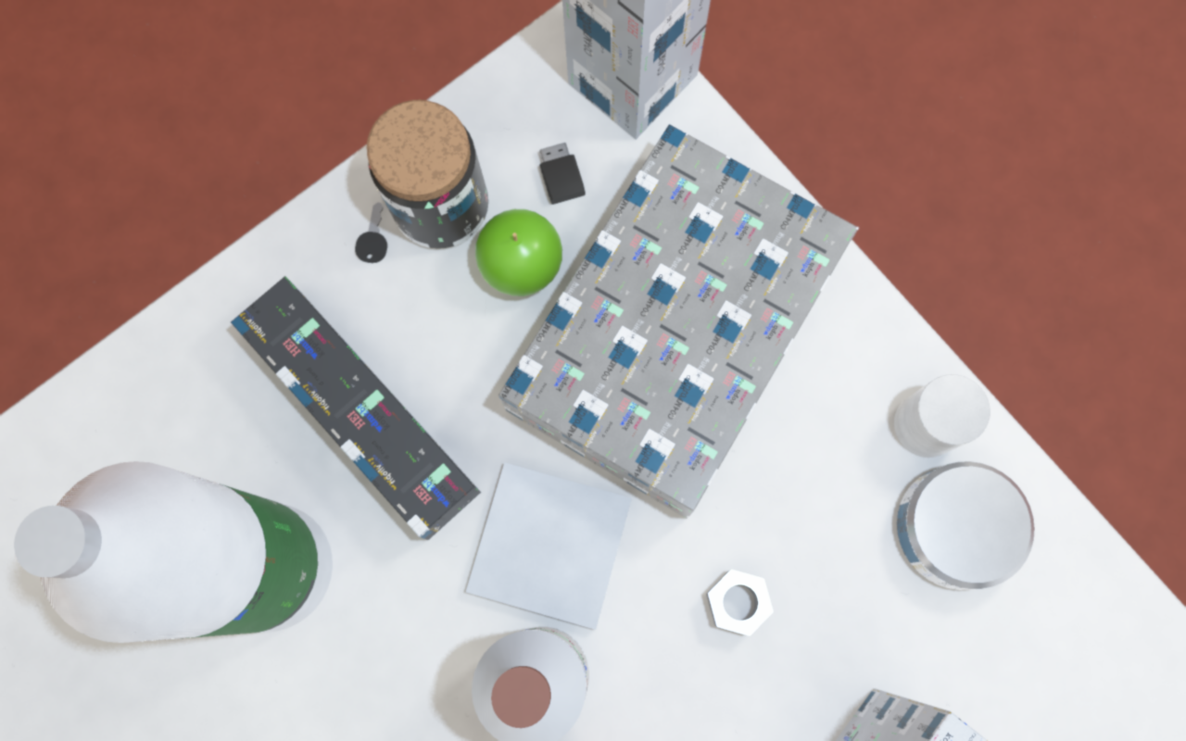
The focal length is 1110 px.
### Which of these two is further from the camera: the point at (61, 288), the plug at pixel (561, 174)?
The point at (61, 288)

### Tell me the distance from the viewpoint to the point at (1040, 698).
74.5 cm

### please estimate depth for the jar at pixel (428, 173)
71.4 cm

